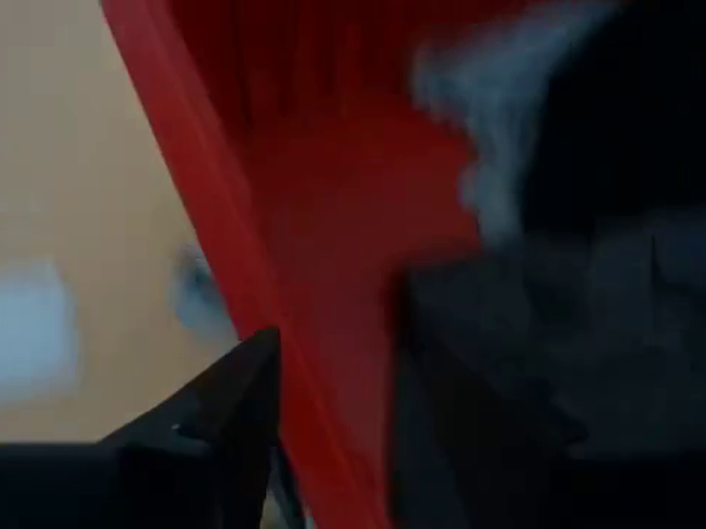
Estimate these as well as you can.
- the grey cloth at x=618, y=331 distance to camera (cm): 30.5
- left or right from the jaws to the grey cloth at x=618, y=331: right
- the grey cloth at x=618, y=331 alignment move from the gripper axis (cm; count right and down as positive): [18.4, 8.7]
